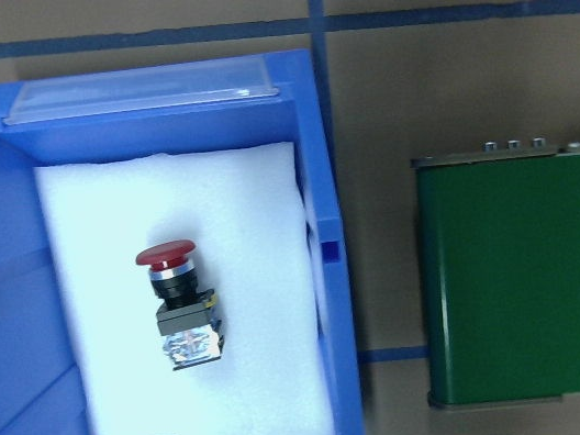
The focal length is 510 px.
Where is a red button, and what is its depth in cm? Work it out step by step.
Pixel: (169, 255)
Edge pixels: (137, 263), (193, 249)
Apparent span = √((193 − 137)² + (263 − 249)²) = 58 px
Physical span ≈ 3.6 cm
Depth = focal length × physical span ÷ apparent span = 510 × 3.6 ÷ 58 = 31.7 cm
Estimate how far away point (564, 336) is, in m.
0.321
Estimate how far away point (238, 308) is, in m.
0.347
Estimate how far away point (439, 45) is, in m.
0.349
